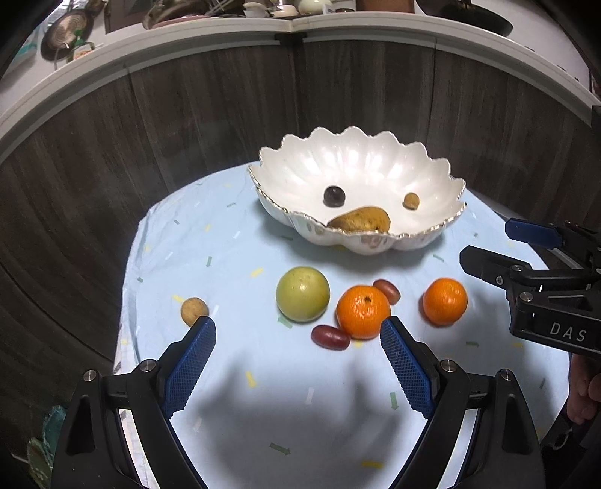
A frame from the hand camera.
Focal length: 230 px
Operator: Would the claim 'the green apple sits to the left of the small brown fruit seen at (411,200) from the camera's view' be a mistake?
Robot: no
Operator: Panning a tight window horizontally from the small brown fruit seen at (411,200) toward the green apple: is that a pan to the right or left?
Robot: left
Operator: In a selfie-style mirrored version of this photo, is the white scalloped bowl seen at (432,181) on the left side?
Robot: yes
Operator: Would the small brown fruit seen at (411,200) take up less of the picture if it were relocated to the green apple's position?
Robot: no
